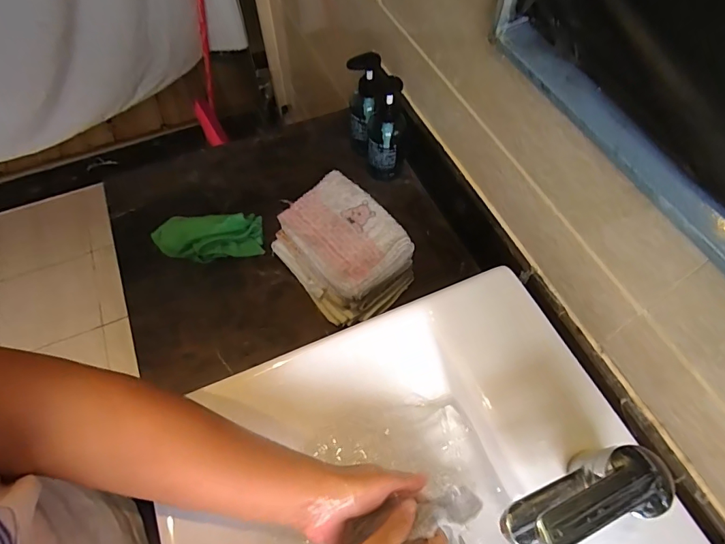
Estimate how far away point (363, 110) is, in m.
0.689
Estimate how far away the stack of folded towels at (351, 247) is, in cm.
63.0
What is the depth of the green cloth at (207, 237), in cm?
66.6
